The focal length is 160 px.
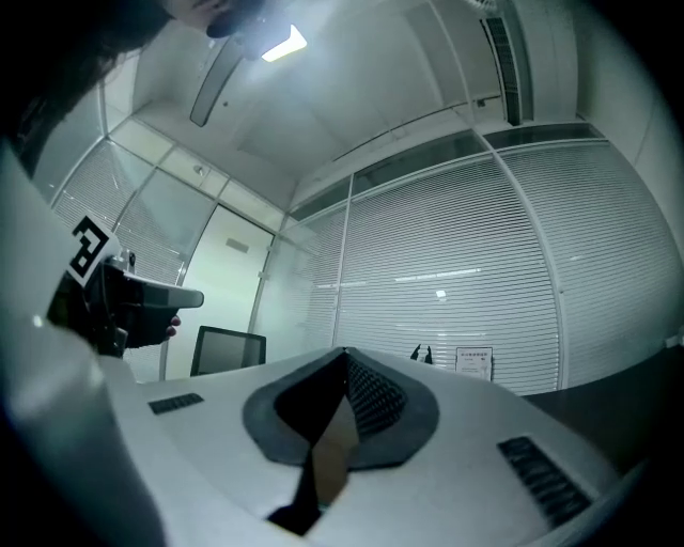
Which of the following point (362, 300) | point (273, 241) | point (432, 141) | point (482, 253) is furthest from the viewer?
point (273, 241)

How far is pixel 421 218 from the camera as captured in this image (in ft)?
3.313

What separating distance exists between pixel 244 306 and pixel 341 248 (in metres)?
1.481

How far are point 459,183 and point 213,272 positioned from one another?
2.514 metres

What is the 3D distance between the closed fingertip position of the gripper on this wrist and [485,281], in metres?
0.914

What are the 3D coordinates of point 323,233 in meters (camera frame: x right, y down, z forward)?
(-0.204, -0.354, 1.626)

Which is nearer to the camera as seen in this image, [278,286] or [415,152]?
[415,152]

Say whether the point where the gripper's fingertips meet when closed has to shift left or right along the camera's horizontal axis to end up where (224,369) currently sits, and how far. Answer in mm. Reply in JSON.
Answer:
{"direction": "left", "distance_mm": 719}

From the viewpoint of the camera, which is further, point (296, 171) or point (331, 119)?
point (296, 171)

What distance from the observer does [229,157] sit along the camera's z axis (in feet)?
5.909

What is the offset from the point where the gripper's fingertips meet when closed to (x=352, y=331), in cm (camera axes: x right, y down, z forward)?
(6.6, 36.9, 91.4)

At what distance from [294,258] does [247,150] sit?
2032 millimetres

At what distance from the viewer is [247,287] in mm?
1909

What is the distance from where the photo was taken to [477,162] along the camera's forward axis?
2.821ft

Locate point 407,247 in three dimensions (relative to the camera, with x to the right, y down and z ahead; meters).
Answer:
(0.419, -0.133, 1.002)

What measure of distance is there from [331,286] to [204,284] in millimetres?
1491

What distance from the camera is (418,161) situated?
1224 millimetres

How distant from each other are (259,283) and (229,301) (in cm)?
46.3

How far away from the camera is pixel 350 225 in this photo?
4.635 ft

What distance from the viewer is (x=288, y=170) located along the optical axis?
2484 millimetres

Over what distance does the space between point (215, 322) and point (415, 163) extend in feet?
8.655

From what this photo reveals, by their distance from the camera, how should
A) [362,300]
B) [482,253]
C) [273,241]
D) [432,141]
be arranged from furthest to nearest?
[273,241], [432,141], [362,300], [482,253]

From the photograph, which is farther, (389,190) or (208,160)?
(208,160)

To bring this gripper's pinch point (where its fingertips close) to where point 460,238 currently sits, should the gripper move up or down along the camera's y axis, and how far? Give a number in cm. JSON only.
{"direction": "up", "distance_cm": 22.2}

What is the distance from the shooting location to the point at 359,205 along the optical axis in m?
1.444

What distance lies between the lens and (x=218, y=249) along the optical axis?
1674 millimetres

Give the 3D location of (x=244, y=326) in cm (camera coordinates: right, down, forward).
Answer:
(-124.8, 74.0, 178.5)
